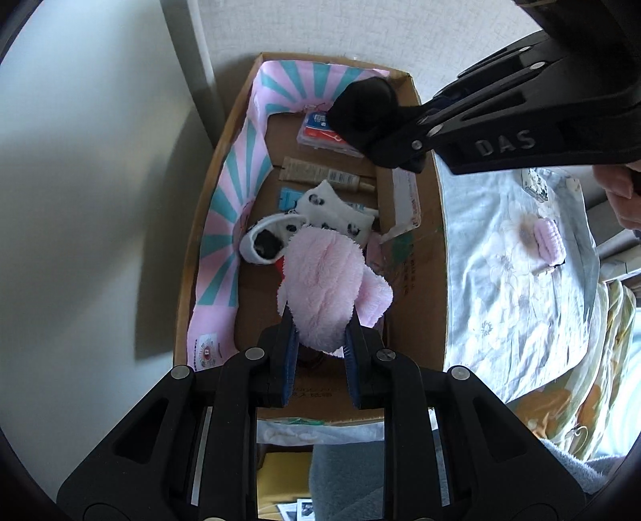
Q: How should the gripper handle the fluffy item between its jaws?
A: Close gently on the soft fabric and lift it straight up so it doesn't snag on the other things.
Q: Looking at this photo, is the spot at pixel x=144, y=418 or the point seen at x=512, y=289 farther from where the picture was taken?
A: the point seen at x=512, y=289
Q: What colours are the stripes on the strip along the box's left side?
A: Pink and teal
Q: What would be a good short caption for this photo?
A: Gripper over a box of odds and ends
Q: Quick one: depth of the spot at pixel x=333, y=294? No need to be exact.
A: 4 inches
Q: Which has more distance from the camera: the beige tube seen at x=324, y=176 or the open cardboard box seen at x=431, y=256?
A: the beige tube
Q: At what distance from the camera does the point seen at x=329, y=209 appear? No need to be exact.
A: 11 inches
